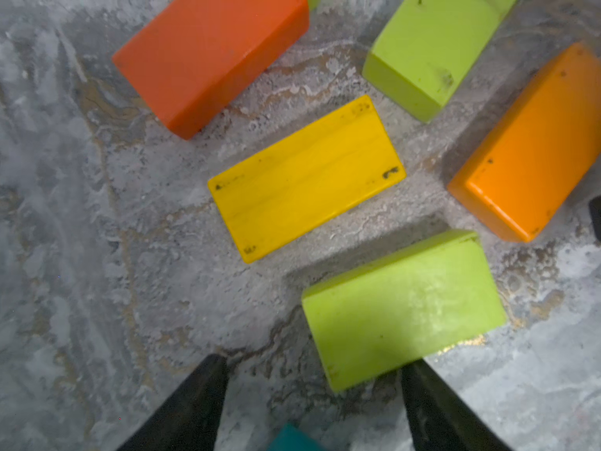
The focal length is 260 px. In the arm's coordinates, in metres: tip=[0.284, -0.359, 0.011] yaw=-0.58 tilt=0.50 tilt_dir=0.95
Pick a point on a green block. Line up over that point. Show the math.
Green block: at (404, 308)
Spot straight below the gripper: (315, 369)
Offset right in the image ~ 0.028 m
Offset up in the image ~ 0.024 m
Image right, in the arm's axes = (cos(yaw), sin(yaw)) = (cos(-0.58), sin(-0.58)) = (0.836, -0.548)
Image up, in the arm's axes = (-sin(yaw), cos(yaw)) = (0.548, 0.836)
Move = offset right * image right + offset up * image up = 0.028 * (0.836, -0.548) + 0.024 * (0.548, 0.836) = (0.037, 0.005) m
New position = tip + move = (0.284, -0.359) + (0.037, 0.005) = (0.321, -0.354) m
Length of the move = sqrt(0.037**2 + 0.005**2) = 0.037 m
Lined up before moving (within 0.02 m)? 0.037 >= 0.02, so no
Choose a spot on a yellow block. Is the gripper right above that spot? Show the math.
Yellow block: at (307, 179)
Spot straight below the gripper: (315, 369)
Offset right in the image ~ -0.002 m
Offset up in the image ~ 0.062 m
Image right, in the arm's axes = (cos(yaw), sin(yaw)) = (cos(-0.58), sin(-0.58)) = (0.836, -0.548)
Image up, in the arm's axes = (-sin(yaw), cos(yaw)) = (0.548, 0.836)
Move = offset right * image right + offset up * image up = -0.002 * (0.836, -0.548) + 0.062 * (0.548, 0.836) = (0.032, 0.053) m
New position = tip + move = (0.284, -0.359) + (0.032, 0.053) = (0.316, -0.306) m
Length of the move = sqrt(0.032**2 + 0.053**2) = 0.062 m
Lined up (within 0.02 m)? 0.062 >= 0.02, so no
